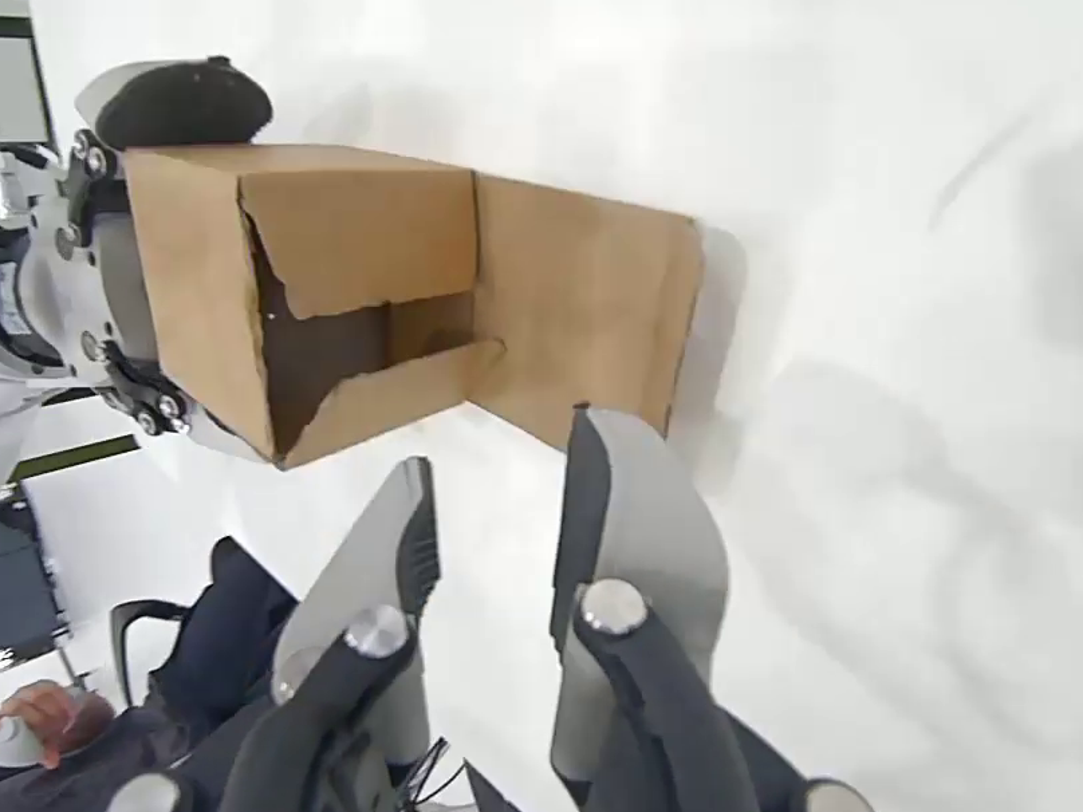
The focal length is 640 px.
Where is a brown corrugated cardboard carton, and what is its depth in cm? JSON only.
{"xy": [329, 295], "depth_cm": 17.9}
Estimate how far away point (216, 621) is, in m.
0.777
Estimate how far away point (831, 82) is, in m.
0.121
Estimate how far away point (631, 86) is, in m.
0.153
